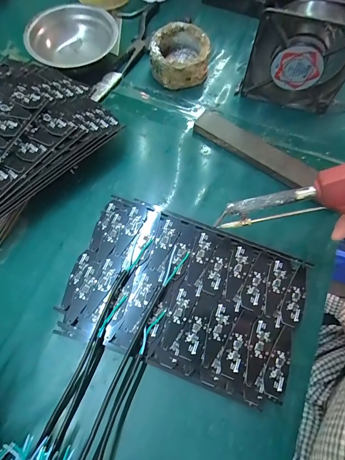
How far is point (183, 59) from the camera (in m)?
0.399
